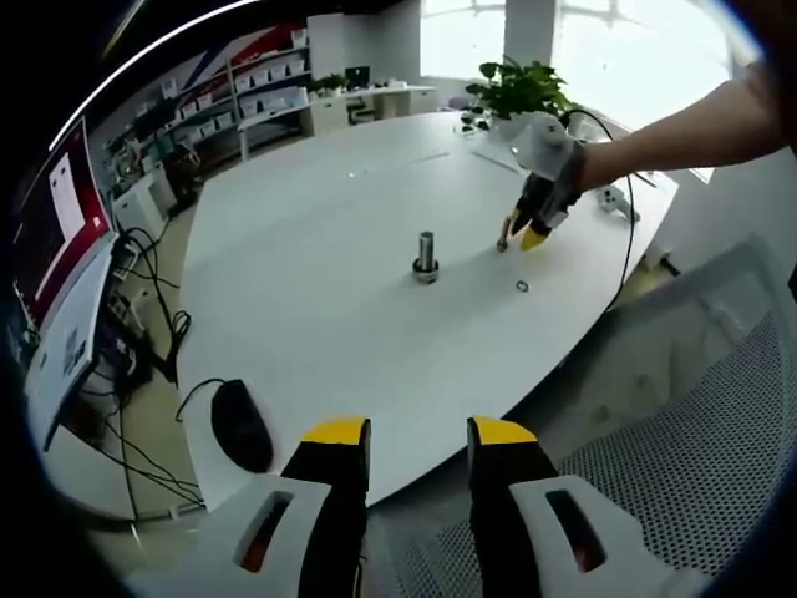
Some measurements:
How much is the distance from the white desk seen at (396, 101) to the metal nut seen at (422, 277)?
Somewhere around 3487 mm.
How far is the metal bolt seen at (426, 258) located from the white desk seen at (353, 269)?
114 mm or so.
